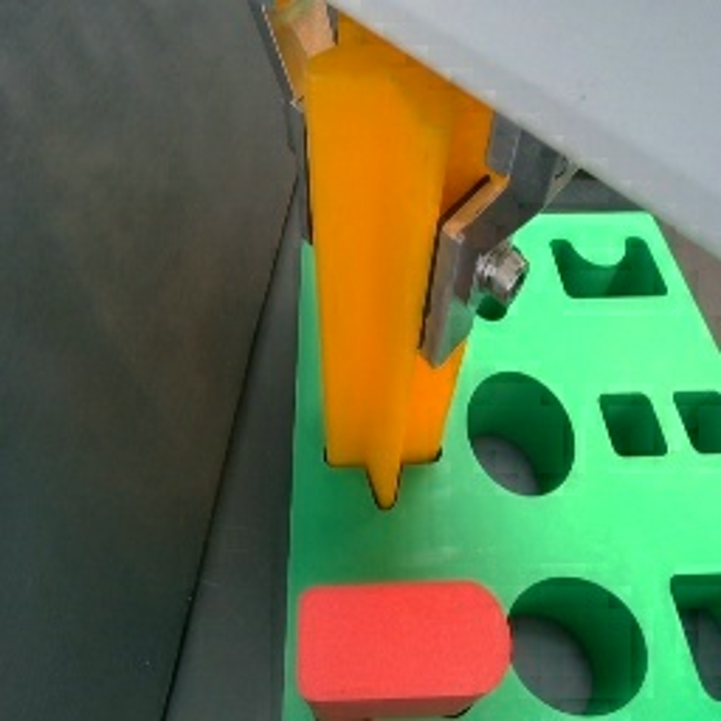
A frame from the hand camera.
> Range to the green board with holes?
0.21 metres
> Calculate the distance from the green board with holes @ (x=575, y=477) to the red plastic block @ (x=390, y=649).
0.13 metres
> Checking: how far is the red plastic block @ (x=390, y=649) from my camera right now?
0.13 metres
